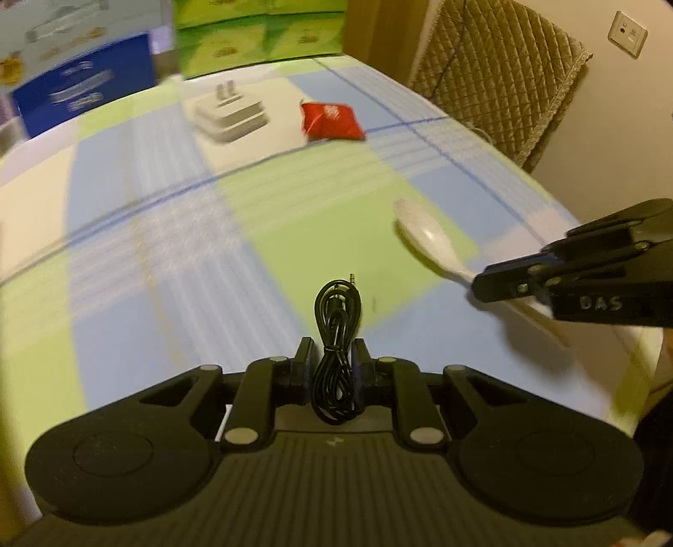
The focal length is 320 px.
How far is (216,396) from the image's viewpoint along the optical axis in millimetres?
85

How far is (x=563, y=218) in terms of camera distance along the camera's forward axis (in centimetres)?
27.5

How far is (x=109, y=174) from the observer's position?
0.233m

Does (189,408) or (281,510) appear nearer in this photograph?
(281,510)

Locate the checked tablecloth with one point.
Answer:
(145, 261)

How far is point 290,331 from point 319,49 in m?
0.456

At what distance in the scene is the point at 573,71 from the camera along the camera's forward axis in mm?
429

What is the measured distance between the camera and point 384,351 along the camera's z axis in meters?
0.177

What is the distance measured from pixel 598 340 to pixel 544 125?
1.949ft

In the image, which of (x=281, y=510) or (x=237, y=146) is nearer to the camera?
(x=281, y=510)

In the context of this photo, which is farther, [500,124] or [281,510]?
[500,124]

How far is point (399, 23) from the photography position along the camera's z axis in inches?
27.07

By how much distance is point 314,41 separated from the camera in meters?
0.397

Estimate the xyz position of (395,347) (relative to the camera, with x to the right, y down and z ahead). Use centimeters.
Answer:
(3.4, 4.3, 17.8)

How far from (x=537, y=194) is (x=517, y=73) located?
0.501 metres

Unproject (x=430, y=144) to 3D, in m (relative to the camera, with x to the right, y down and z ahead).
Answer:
(0.102, -0.139, 0.312)

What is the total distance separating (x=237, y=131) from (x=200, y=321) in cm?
19.0

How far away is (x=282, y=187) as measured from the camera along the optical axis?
244 mm

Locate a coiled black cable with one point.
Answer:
[337,334]
